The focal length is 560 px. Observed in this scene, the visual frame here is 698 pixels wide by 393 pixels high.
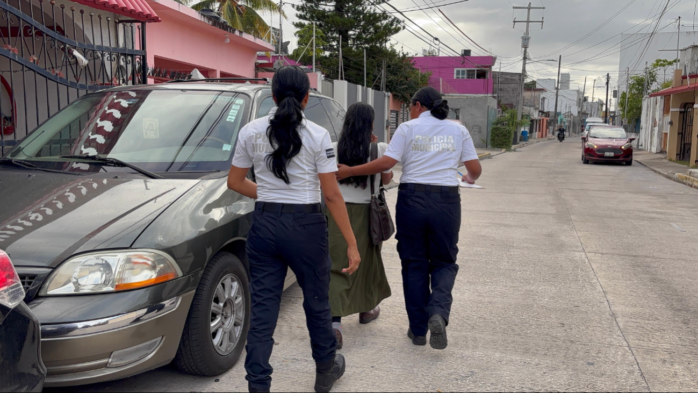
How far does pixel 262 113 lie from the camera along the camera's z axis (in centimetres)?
429

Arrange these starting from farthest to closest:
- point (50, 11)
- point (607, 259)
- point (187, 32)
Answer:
point (187, 32), point (50, 11), point (607, 259)

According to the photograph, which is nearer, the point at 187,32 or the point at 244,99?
the point at 244,99

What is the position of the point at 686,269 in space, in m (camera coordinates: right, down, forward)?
(3.73, 0.80, 6.21)

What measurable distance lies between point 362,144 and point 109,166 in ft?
5.59

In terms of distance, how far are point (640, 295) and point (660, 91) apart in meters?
22.3

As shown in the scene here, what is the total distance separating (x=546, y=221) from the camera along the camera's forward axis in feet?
29.7

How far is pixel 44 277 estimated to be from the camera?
2.66 m

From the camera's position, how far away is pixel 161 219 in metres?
2.99

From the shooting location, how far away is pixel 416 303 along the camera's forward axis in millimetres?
3984

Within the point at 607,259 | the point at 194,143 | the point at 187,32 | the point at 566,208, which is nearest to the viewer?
the point at 194,143

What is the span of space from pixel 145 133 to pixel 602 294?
13.9 feet

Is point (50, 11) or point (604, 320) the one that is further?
point (50, 11)

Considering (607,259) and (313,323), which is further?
(607,259)

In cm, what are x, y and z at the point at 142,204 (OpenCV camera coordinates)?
(-115, 4, 313)

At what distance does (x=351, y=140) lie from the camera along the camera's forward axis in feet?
12.5

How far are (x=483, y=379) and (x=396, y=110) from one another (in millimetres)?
26915

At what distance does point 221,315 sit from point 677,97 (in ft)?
86.3

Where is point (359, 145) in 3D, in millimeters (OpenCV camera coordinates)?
(69, -347, 3814)

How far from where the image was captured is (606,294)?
521 cm

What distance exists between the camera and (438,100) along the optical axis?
3.95m

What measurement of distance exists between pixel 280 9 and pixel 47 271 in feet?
59.3

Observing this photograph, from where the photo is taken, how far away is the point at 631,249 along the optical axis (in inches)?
280
